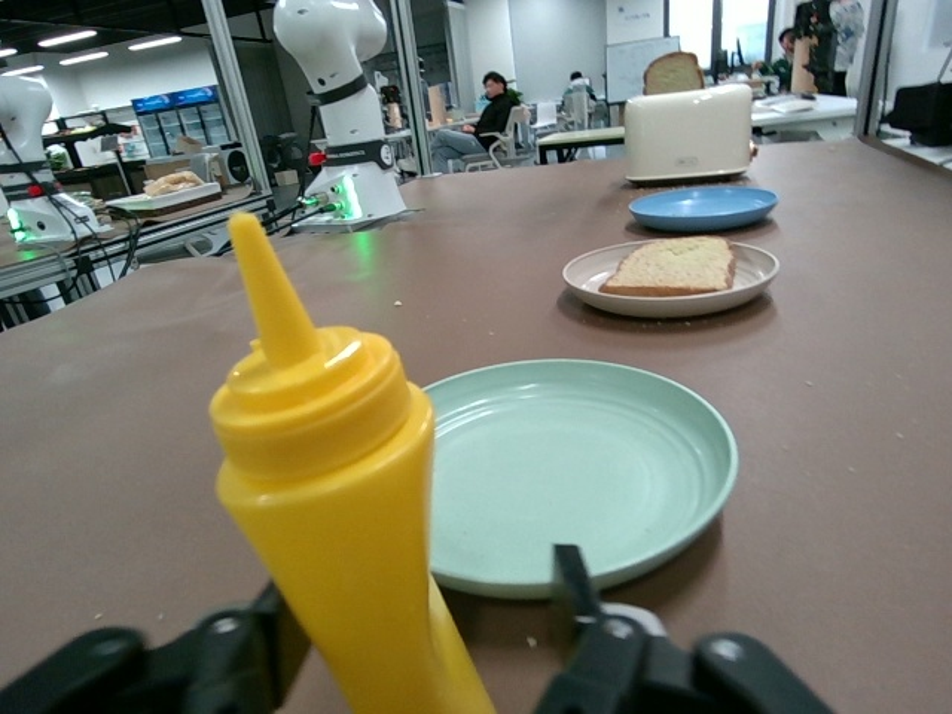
Query: Which horizontal and vertical shift centers the end effector on the yellow bottle at (x=322, y=423)?
Result: Left: 11mm, up: 61mm
Query: need to line the fingers up with the mint-green plate at (x=603, y=457), which way, left or right?
Result: Right
Query: What's the approach-axis offset to the mint-green plate at (x=603, y=457) from the fingertips?
Result: Around 153mm
